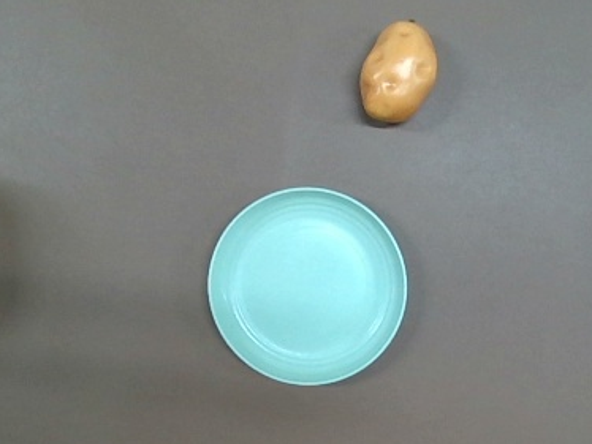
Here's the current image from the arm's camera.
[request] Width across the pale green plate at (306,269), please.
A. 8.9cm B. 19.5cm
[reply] B. 19.5cm
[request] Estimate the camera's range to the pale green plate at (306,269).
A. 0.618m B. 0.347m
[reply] A. 0.618m
